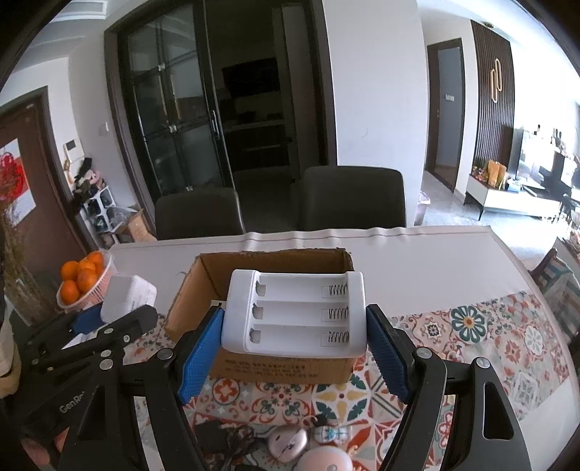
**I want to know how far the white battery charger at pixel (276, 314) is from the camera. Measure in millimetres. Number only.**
114

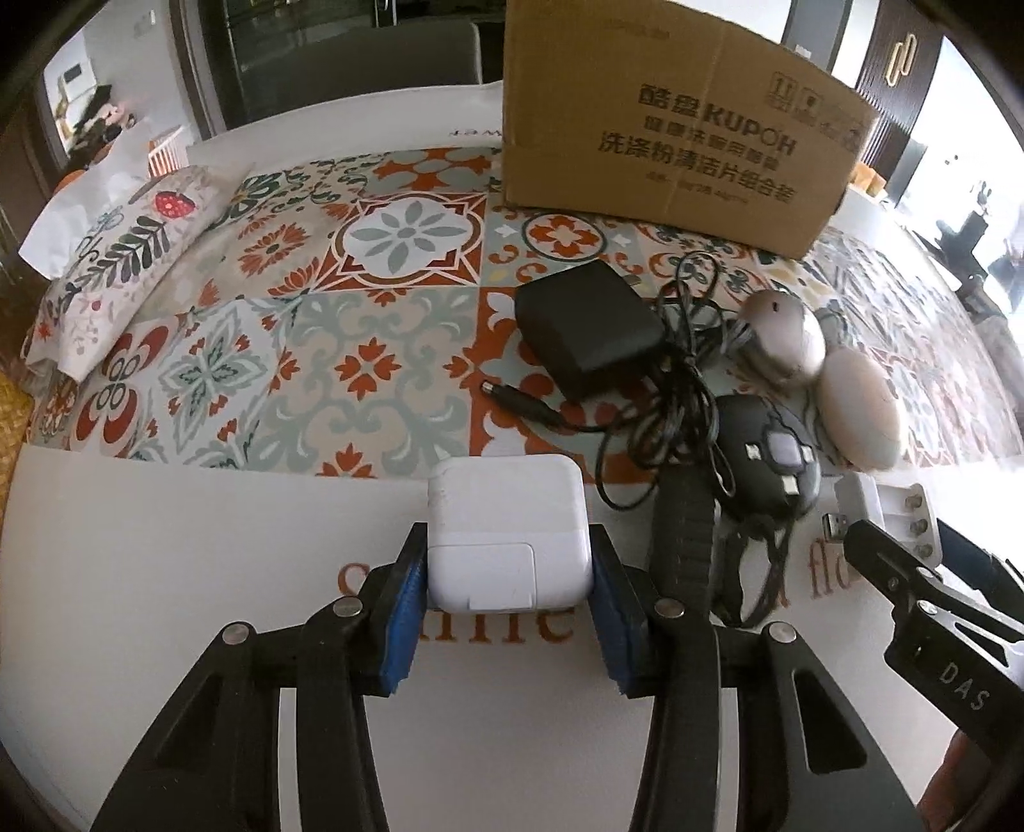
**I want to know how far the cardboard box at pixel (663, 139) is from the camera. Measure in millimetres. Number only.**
154

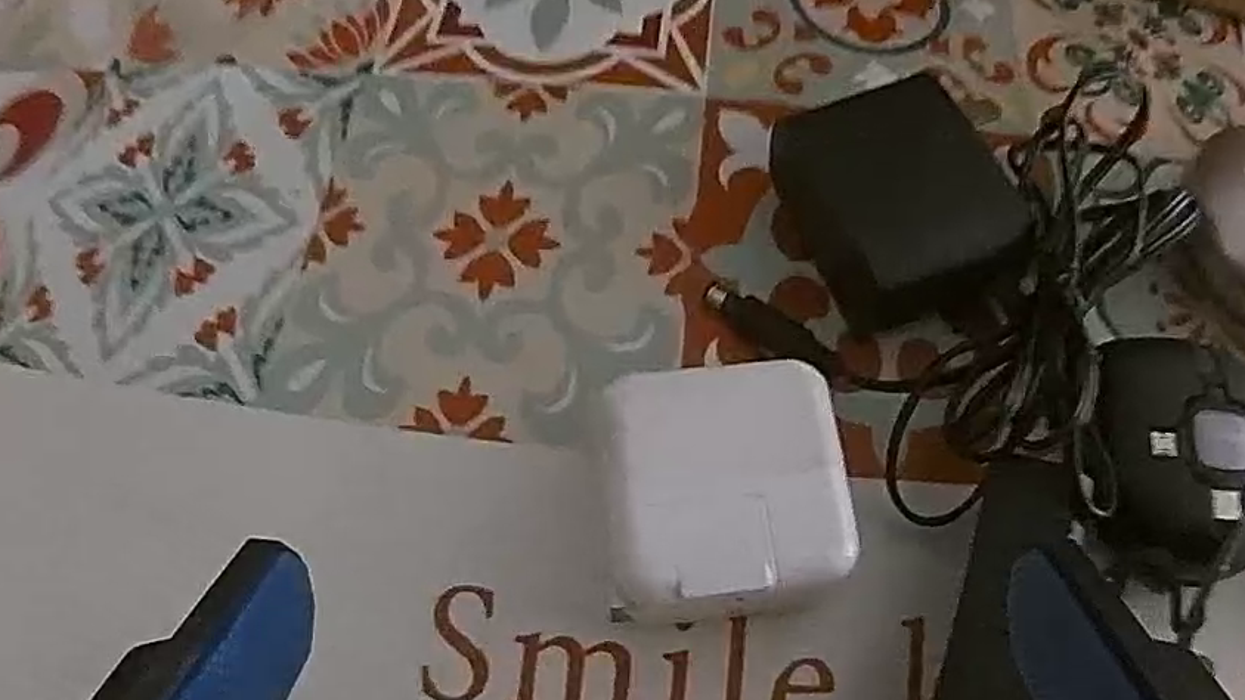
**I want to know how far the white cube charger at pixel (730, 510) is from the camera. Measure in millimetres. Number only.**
153

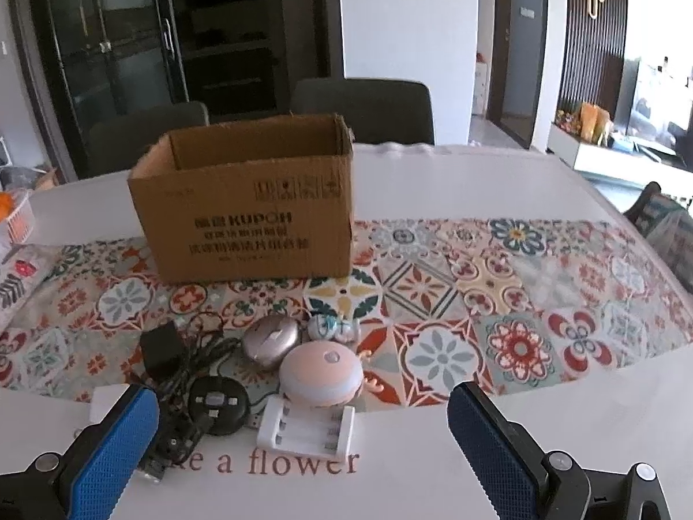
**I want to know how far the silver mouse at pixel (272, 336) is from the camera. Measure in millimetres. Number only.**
321

